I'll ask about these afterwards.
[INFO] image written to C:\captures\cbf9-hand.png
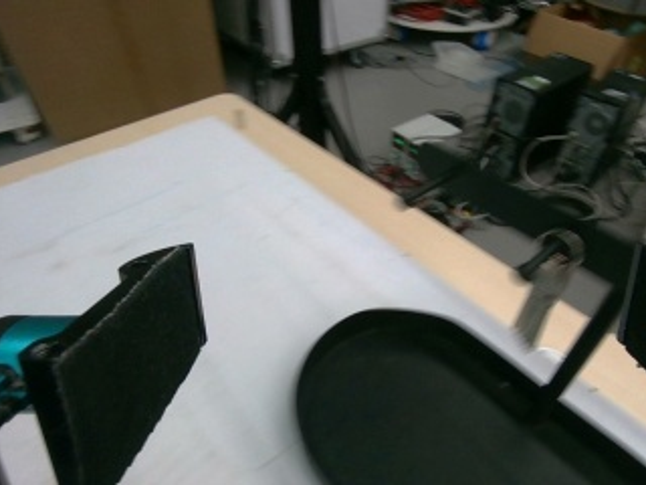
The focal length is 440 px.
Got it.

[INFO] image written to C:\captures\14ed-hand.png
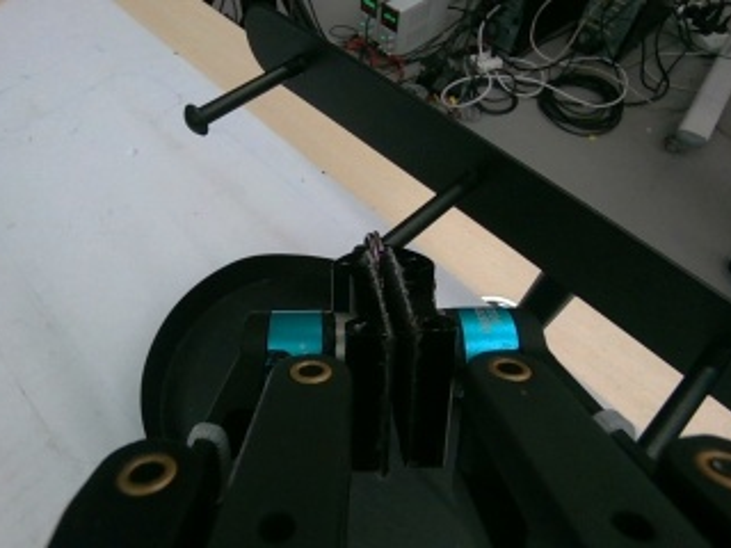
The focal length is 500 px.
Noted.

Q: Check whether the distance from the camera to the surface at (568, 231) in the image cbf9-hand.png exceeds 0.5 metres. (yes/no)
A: No.
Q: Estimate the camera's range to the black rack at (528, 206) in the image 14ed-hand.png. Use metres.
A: It's roughly 0.12 metres from the lens.
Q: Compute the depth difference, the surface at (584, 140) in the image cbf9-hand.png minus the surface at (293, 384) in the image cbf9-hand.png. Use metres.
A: It's 1.13 metres farther away.
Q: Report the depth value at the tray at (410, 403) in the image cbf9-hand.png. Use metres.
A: 0.33 metres or so.
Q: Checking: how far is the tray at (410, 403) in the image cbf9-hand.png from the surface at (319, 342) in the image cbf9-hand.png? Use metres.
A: I get 0.08 metres.
